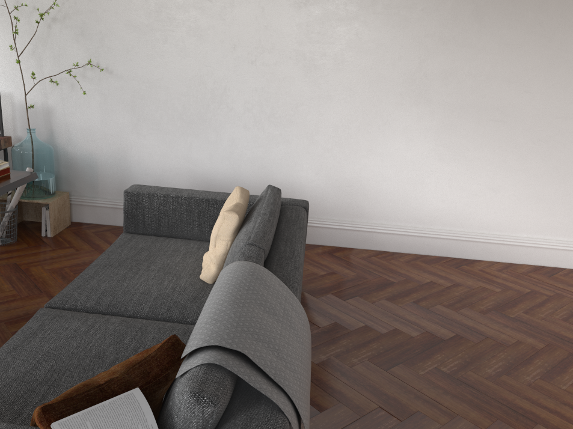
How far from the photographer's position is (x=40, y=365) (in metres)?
2.03

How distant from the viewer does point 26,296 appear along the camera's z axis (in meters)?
3.36

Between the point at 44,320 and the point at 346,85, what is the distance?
292cm

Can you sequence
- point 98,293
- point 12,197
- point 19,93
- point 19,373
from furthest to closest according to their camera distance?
point 19,93 → point 12,197 → point 98,293 → point 19,373

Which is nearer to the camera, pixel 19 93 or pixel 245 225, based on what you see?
pixel 245 225

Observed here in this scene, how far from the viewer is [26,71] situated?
14.5 feet

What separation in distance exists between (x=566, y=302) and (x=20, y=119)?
15.2 feet

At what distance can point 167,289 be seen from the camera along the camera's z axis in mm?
2747

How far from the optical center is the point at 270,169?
455 centimetres

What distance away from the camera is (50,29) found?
14.2ft

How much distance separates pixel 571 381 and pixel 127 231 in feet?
9.33

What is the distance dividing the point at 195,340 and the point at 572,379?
7.78ft

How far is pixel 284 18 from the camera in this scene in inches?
165

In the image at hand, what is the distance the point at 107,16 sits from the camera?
427cm

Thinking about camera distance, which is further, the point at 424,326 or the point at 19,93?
the point at 19,93

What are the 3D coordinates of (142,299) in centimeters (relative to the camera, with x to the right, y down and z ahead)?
(-72, 42, 264)

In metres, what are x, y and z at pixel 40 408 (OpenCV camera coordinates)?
(-0.60, 0.48, 1.30)

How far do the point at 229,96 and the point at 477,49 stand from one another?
1.98 metres

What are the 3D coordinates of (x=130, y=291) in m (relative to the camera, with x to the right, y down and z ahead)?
(-0.79, 0.39, 2.69)

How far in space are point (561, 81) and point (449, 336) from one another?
2310 millimetres

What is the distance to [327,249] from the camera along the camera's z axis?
461cm

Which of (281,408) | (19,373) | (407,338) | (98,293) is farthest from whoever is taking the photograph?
(407,338)

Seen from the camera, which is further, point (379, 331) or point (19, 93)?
point (19, 93)
